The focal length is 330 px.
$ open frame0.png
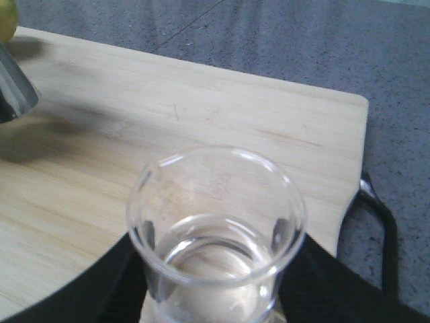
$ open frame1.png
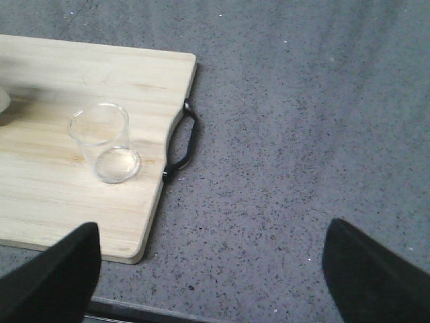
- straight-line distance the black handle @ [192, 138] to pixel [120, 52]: 17 cm
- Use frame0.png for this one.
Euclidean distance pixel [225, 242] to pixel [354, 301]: 6 cm
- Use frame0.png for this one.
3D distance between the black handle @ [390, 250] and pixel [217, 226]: 10 cm
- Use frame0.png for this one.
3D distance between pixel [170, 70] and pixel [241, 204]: 19 cm
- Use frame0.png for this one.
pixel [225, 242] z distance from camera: 12 cm
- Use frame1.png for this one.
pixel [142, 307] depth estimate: 25 cm
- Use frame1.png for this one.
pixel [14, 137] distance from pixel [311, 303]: 32 cm
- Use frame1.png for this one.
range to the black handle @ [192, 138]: 35 cm
